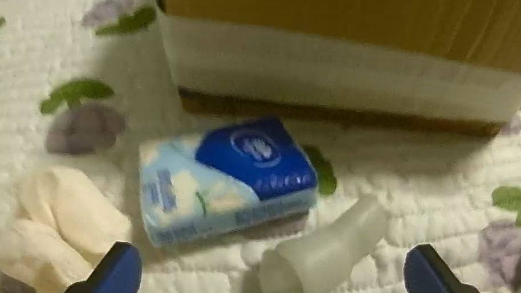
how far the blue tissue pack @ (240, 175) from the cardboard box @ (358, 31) 78 millimeters
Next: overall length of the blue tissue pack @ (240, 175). 72 millimeters
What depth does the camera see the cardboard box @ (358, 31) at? 140 millimeters
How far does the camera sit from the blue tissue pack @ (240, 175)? 141 millimeters
